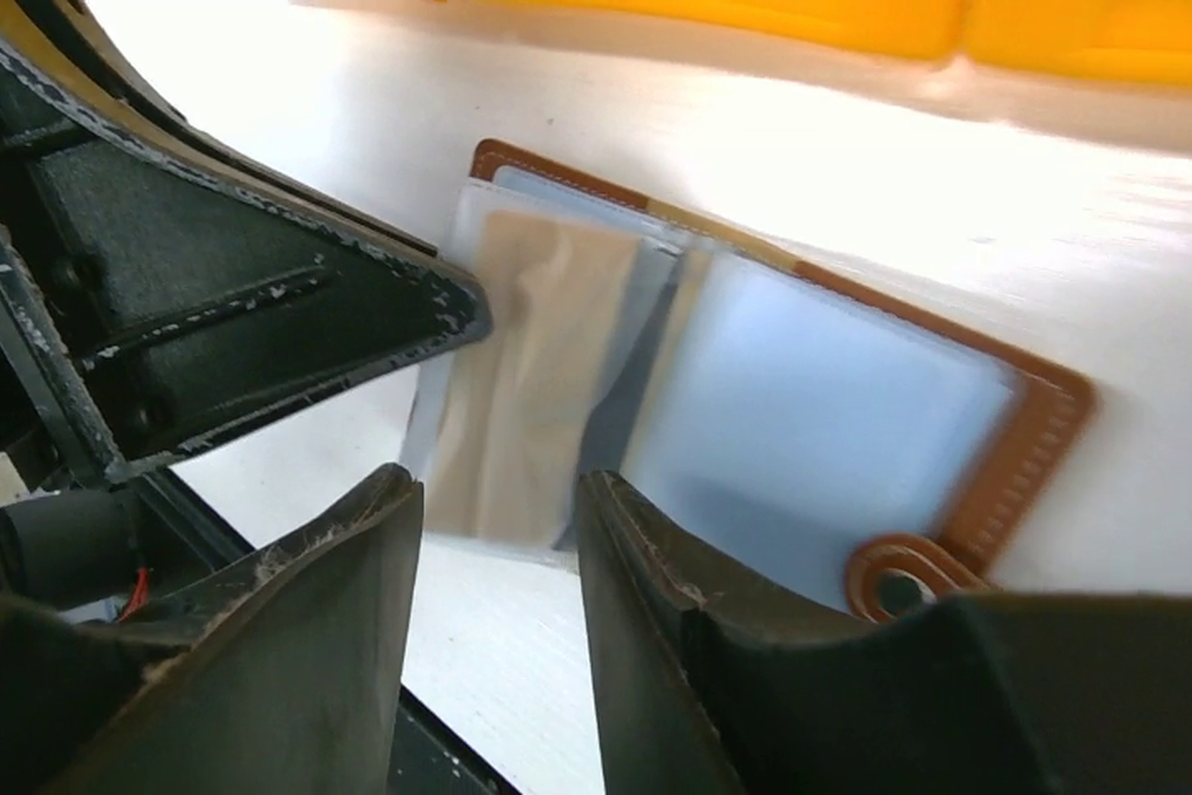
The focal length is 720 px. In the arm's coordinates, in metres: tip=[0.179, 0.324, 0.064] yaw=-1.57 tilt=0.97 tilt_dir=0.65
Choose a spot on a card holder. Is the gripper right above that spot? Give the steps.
Card holder: at (939, 558)
Spot straight below the gripper: (602, 450)
Gap right in the picture ~ 0.073 m
Gap up in the picture ~ -0.011 m
Picture right, in the arm's axes = (cos(yaw), sin(yaw)) = (cos(-1.57), sin(-1.57)) = (0.001, -1.000)
Picture up, in the arm's axes = (-sin(yaw), cos(yaw)) = (1.000, 0.001)
Move = gap right * picture right + gap up * picture up = 0.073 * (0.001, -1.000) + (-0.011) * (1.000, 0.001) = (-0.011, -0.073) m
Target = tip + move = (0.179, 0.324) + (-0.011, -0.073) = (0.168, 0.251) m
Length of the move = sqrt((-0.011)**2 + (-0.073)**2) = 0.074 m
Lined up (within 0.02 m)? 0.074 >= 0.02, so no
